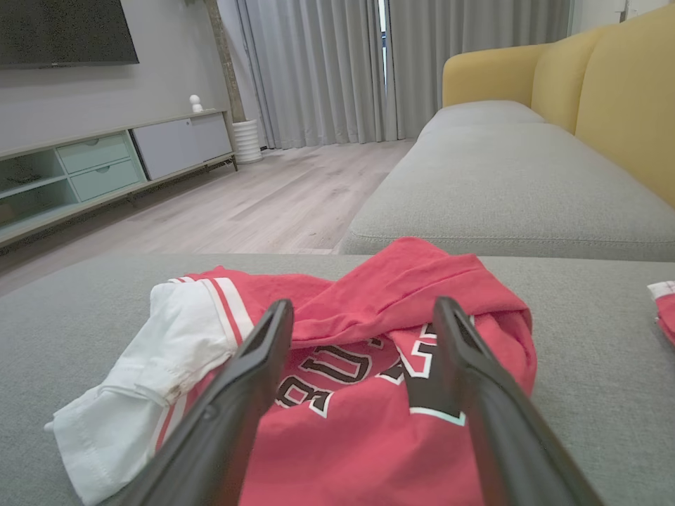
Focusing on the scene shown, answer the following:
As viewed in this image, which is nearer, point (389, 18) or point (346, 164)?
point (346, 164)

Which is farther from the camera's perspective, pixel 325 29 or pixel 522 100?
pixel 325 29

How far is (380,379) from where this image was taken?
0.19 m

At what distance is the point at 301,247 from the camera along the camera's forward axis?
1.42 metres

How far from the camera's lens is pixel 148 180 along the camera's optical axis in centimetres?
229.2

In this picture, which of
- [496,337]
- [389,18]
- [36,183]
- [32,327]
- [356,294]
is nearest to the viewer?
[496,337]

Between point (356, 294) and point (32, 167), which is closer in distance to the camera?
point (356, 294)

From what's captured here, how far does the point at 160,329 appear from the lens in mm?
240

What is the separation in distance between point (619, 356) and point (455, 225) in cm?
35.6

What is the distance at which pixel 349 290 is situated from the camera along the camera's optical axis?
9.29 inches

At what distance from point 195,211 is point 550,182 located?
6.332 feet

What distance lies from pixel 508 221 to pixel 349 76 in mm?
3354

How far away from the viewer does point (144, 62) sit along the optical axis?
2626mm

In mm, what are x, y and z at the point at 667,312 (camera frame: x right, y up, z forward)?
(230, -40, 220)

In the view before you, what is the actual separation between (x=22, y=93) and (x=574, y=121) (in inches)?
106.55

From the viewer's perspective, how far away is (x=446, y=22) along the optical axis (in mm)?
3009

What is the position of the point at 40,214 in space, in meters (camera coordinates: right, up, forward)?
(-1.493, 0.191, 1.809)

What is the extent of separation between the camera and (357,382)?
0.21m

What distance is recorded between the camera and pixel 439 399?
0.500ft

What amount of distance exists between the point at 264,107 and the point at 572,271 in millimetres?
3966

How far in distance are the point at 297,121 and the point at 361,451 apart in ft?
12.96

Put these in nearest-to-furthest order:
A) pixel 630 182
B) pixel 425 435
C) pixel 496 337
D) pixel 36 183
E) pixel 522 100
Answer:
pixel 425 435, pixel 496 337, pixel 630 182, pixel 36 183, pixel 522 100

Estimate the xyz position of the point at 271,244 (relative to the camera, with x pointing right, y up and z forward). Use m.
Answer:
(-0.280, 0.035, 1.497)
